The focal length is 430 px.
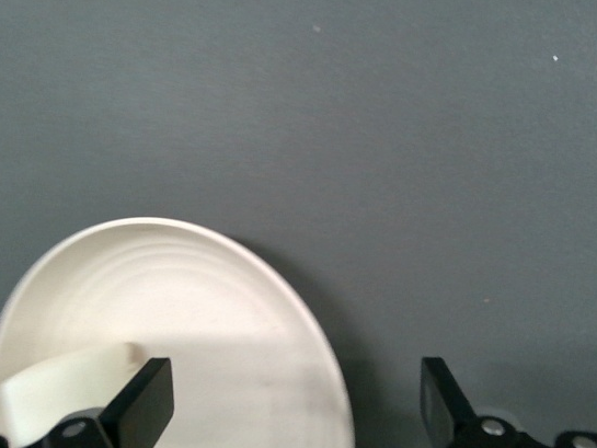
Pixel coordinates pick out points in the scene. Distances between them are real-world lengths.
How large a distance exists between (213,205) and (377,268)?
9.0 cm

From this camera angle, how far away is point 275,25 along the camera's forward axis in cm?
21.2

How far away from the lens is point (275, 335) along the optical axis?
19.7 cm

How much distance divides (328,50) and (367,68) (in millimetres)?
22

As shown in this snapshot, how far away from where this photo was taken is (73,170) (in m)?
0.244

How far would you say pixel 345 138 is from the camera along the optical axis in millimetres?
204

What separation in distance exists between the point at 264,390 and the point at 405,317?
7.6cm

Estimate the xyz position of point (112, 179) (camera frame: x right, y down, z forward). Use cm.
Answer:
(-10.3, -2.5, 23.8)

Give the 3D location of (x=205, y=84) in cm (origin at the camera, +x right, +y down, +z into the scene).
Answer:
(-4.8, -7.3, 22.2)

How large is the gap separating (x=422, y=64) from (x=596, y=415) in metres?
0.175

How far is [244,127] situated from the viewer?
21.8 centimetres

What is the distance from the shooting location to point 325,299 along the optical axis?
0.685 feet

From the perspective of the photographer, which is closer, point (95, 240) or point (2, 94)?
point (95, 240)

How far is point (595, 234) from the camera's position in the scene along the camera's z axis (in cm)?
17.7

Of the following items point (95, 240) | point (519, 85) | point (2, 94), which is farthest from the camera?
point (2, 94)

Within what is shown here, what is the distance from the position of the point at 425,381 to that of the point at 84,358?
0.163 m

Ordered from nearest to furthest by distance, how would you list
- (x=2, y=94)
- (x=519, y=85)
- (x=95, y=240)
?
1. (x=519, y=85)
2. (x=95, y=240)
3. (x=2, y=94)

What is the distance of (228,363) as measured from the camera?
0.683 ft

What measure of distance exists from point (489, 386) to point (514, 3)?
173 millimetres

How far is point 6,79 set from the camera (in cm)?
25.6

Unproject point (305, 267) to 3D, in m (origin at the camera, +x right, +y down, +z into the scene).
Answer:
(0.003, 0.022, 0.211)

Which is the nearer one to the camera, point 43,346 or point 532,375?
point 532,375
